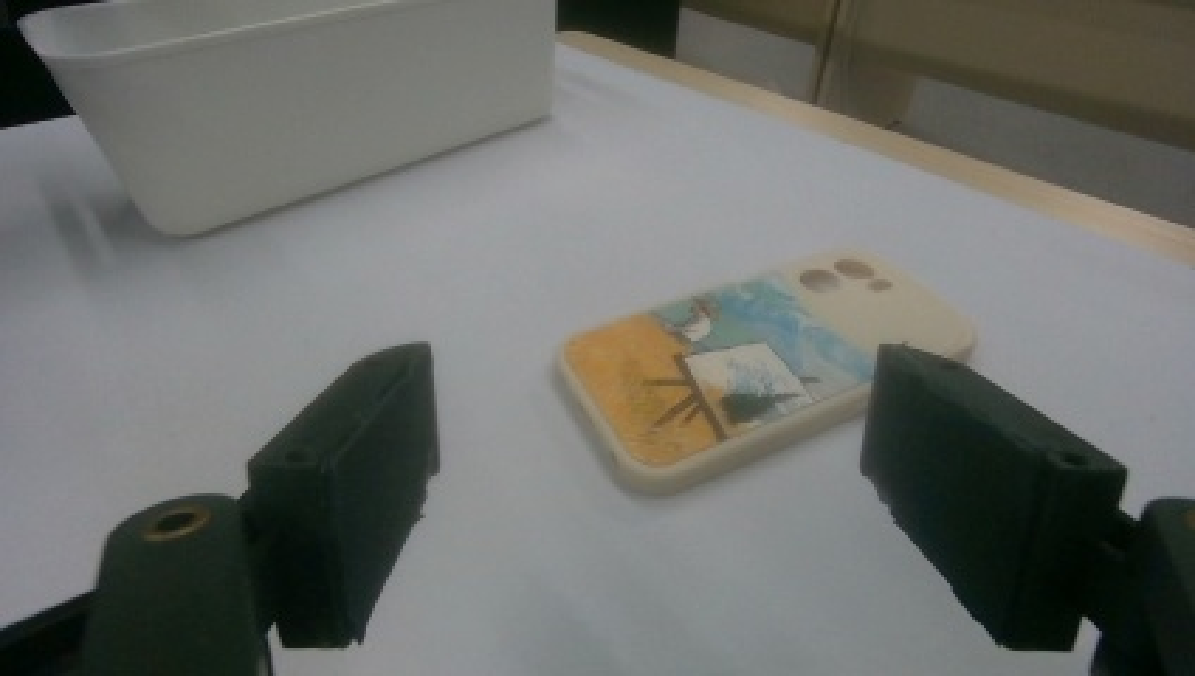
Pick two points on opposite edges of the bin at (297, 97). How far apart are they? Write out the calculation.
Physical size ≈ 25.4 cm
Edges: (83, 118), (542, 118)
Size in pixels = 542 − 83 = 459 px
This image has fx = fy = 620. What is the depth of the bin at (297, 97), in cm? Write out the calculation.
Distance = focal length × physical size / size in pixels = 620 × 25.4 / 459 = 34.3 cm
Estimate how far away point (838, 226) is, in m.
0.338
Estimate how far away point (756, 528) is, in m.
0.200
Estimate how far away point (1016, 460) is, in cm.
7.1
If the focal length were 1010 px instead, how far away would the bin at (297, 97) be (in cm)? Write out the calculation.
Distance = focal length × physical size / size in pixels = 1010 × 25.4 / 459 = 55.9 cm
